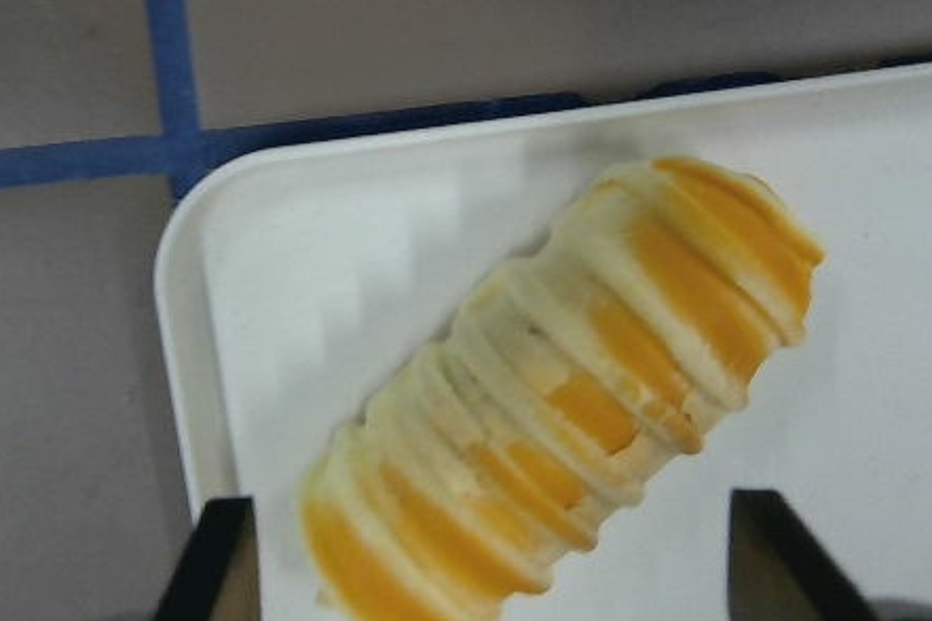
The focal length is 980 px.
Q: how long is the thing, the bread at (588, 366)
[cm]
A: 14.2 centimetres, roughly.
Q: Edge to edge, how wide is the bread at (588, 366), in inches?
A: Approximately 2.4 inches.
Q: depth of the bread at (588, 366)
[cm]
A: Roughly 22.1 centimetres from the viewpoint.
